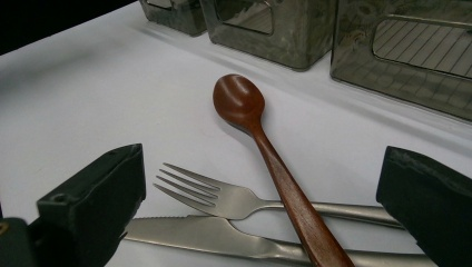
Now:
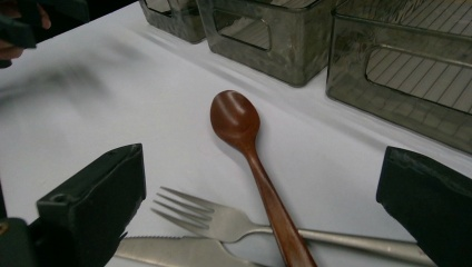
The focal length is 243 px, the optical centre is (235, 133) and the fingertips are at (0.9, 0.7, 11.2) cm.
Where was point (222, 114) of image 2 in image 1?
[226, 96]
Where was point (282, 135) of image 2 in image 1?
[287, 114]
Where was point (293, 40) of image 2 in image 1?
[296, 21]
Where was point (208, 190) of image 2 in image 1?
[212, 170]
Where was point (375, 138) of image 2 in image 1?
[383, 115]
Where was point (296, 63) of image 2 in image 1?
[300, 47]
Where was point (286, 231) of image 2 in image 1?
[301, 209]
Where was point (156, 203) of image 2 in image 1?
[159, 179]
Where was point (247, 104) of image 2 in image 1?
[251, 86]
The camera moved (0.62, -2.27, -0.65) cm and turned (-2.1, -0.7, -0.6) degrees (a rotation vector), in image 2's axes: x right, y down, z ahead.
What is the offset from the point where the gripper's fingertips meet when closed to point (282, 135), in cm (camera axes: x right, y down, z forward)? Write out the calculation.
In image 1: (287, 114)
Lens distortion: small
Corrected for the turn = (287, 114) rotated by (2.1, 0.7, 0.6) degrees = (291, 106)
Disparity in y = 106 - 135 = -29 px
Pixels from centre = 106 - 133 = -27 px
Depth = (focal length × move down - pixels from centre × move ahead) / disparity = (243 × (-2.27) - (-27) × (-0.65)) / (-29) = (-551.61 - 17.55) / (-29) = -569.16 / (-29) = 19.6 cm
Right of the camera = (x - centre x) × depth / focal length = (282 - 235) × 19.6 / 243 = 3.8 cm
Down from the camera = (y - centre y) × depth / focal length = (135 - 133) × 19.6 / 243 = 0.2 cm
From the fingertips = (right, down, depth) - fingertips = (3.8, 0.2, 19.6) - (0.9, 0.7, 11.2) = (2.9, -0.5, 8.4) cm
Between the fingers? no
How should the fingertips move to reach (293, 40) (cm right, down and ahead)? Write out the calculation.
In image 1: (296, 21)
Lens distortion: small
Corrected for the turn = (296, 21) rotated by (2.1, 0.7, 0.6) degrees = (302, 10)
Disparity in y = 10 - 40 = -30 px
Pixels from centre = 10 - 133 = -123 px
Depth = (focal length × move down - pixels from centre × move ahead) / disparity = (243 × (-2.27) - (-123) × (-0.65)) / (-30) = (-551.61 - 79.95) / (-30) = -631.56 / (-30) = 21.1 cm
Right of the camera = (x - centre x) × depth / focal length = (293 - 235) × 21.1 / 243 = 5.0 cm
Down from the camera = (y - centre y) × depth / focal length = (40 - 133) × 21.1 / 243 = -8.1 cm
From the fingertips = (right, down, depth) - fingertips = (5.0, -8.1, 21.1) - (0.9, 0.7, 11.2) = (4.1, -8.8, 9.9) cm
Between the fingers? no
